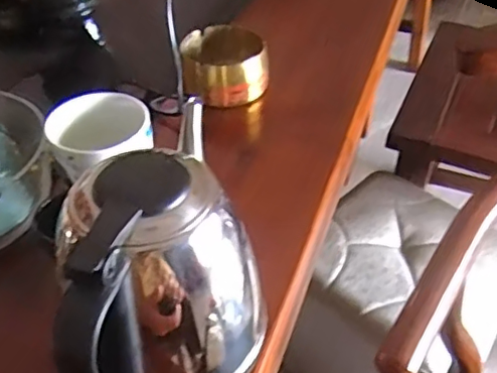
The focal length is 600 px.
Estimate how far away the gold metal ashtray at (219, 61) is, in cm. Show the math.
Opposite edges: (181, 66), (269, 66)
Physical size ≈ 9.8 cm
Size in the image = 269 − 181 = 88 px
Distance = focal length × physical size ÷ size in the image = 600 × 9.8 ÷ 88 = 66.8 cm
